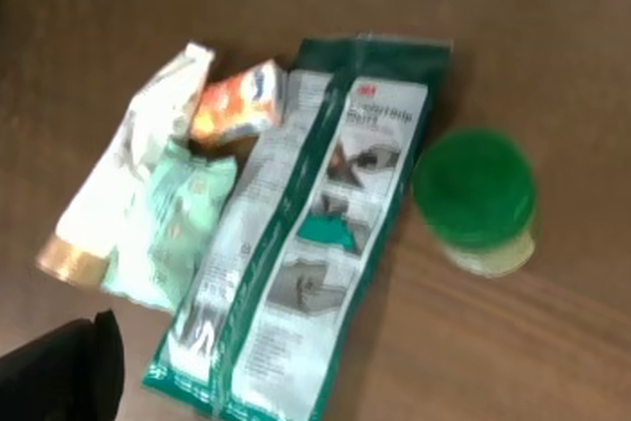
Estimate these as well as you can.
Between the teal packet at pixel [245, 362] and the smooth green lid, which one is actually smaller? the smooth green lid
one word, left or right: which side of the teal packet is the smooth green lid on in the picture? right
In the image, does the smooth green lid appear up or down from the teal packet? up
